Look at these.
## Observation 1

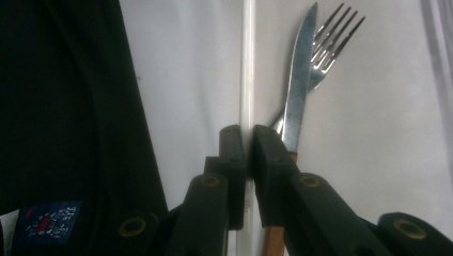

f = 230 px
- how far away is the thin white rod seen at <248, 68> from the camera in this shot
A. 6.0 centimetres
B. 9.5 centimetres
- B
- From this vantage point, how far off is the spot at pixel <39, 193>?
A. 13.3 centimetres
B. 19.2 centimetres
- B
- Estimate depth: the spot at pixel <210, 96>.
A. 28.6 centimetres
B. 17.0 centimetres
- B
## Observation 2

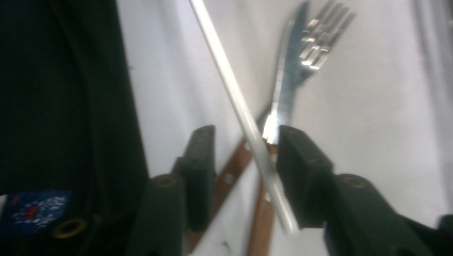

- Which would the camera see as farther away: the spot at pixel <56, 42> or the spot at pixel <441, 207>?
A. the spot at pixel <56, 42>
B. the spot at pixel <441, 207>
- A
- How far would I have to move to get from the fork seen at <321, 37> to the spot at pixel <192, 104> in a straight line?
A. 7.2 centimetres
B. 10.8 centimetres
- B
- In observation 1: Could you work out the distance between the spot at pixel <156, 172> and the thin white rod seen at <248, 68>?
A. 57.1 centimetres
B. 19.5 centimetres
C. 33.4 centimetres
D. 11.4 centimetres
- D
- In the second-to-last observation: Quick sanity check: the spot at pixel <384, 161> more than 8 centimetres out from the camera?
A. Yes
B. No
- A
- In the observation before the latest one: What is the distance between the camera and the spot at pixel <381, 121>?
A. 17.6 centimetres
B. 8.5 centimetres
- A
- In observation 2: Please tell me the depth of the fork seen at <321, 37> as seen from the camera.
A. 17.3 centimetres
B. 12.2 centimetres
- A
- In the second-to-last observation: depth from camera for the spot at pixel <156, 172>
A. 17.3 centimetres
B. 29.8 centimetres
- A
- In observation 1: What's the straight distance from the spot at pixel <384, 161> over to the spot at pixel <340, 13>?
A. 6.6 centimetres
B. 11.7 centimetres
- B
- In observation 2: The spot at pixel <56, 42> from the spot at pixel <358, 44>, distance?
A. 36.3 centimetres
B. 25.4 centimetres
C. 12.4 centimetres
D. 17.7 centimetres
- B
